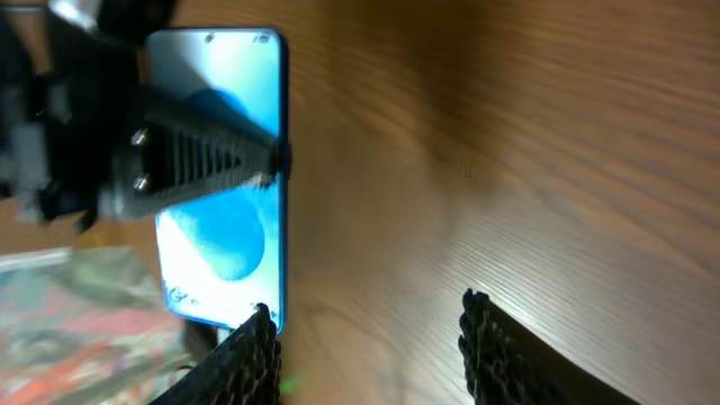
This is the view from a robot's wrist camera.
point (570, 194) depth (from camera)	238 mm
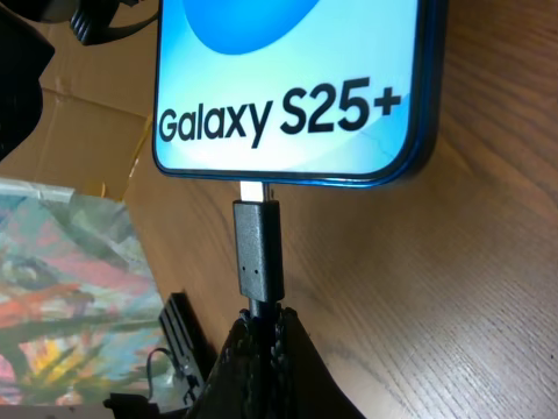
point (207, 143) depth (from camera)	89 mm
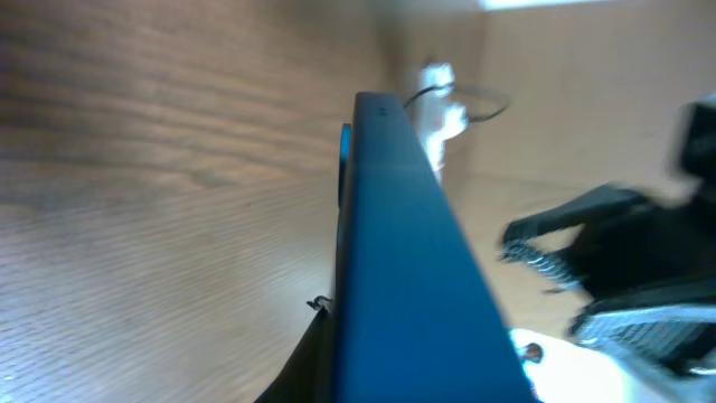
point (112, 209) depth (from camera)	187 mm
